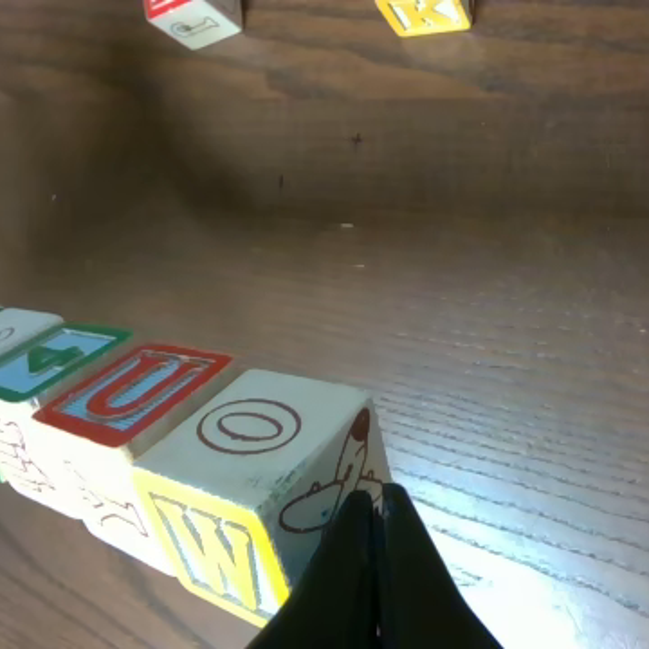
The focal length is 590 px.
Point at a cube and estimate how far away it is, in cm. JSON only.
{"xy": [249, 476], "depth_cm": 8.7}
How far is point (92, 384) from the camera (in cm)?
11.8
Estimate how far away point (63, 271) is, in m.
0.304
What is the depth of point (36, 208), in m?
0.312
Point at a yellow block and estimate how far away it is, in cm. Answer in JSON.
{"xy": [213, 534], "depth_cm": 8.9}
